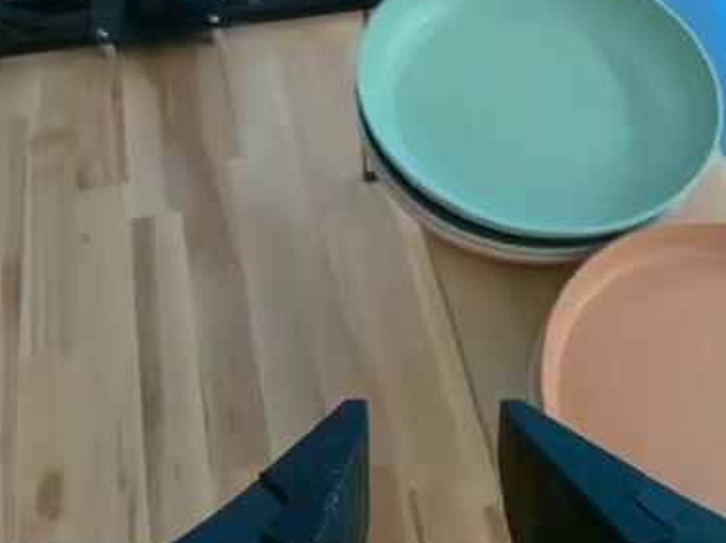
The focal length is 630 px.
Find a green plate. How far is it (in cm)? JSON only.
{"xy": [540, 99], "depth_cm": 36.6}
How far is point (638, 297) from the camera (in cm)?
31.5
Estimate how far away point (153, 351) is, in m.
0.478
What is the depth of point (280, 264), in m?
0.515
